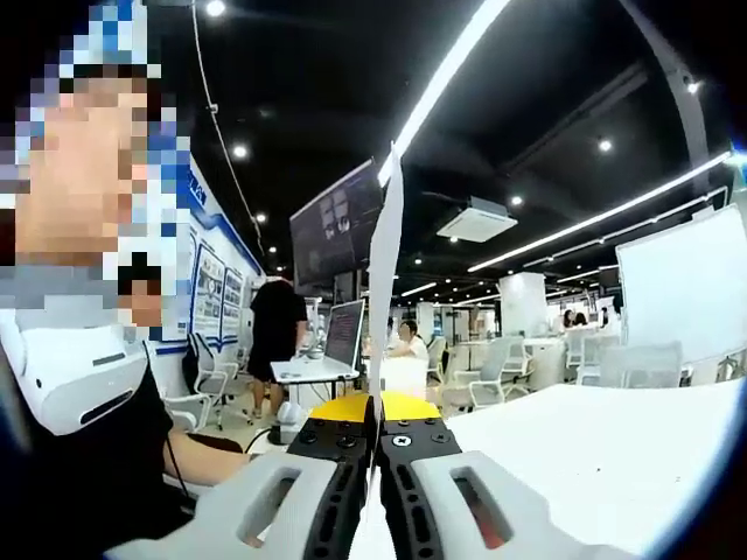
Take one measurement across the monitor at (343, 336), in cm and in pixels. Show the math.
True size ≈ 21.4 cm
Edge pixels: (340, 360), (348, 303)
Apparent size = √((348 − 340)² + (360 − 303)²) = 58 px
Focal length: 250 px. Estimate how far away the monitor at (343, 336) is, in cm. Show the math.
Depth = focal length × true size ÷ apparent size = 250 × 21.4 ÷ 58 = 92.2 cm
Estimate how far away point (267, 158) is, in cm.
244.0
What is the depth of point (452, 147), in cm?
228.2
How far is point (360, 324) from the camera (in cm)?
79.4
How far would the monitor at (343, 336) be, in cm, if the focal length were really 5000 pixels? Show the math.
Depth = focal length × true size ÷ apparent size = 5000 × 21.4 ÷ 58 = 1844.8 cm
